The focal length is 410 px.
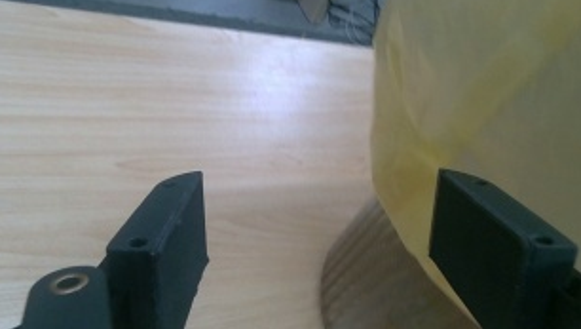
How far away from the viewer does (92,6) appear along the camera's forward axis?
1.30 meters

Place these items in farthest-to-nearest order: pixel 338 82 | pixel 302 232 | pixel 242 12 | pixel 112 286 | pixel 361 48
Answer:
pixel 242 12, pixel 361 48, pixel 338 82, pixel 302 232, pixel 112 286

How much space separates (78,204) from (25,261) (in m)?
0.05

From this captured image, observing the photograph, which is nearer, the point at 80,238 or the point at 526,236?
the point at 526,236

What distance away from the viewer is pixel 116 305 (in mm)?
70

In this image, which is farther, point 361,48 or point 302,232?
point 361,48

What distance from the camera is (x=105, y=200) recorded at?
0.27 m

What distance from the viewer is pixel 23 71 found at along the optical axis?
307mm

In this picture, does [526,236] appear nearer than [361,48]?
Yes

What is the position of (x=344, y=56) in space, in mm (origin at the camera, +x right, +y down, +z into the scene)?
(68, -137, 528)

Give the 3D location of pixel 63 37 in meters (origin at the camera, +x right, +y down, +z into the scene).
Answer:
(-0.194, -0.109, 0.346)

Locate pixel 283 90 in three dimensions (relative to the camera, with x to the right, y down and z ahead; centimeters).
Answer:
(-0.7, -7.6, 42.8)

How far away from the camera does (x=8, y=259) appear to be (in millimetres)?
223

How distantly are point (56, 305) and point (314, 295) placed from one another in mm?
250

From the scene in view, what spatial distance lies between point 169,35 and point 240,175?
175 millimetres

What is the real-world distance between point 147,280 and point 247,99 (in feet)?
1.11

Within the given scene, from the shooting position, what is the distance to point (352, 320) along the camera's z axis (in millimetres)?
261

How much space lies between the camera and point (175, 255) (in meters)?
0.08

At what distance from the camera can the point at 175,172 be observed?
0.31 meters

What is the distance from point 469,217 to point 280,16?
1795mm

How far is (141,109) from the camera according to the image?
0.33 meters

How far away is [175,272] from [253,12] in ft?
5.69

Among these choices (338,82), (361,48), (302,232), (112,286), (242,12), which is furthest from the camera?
(242,12)
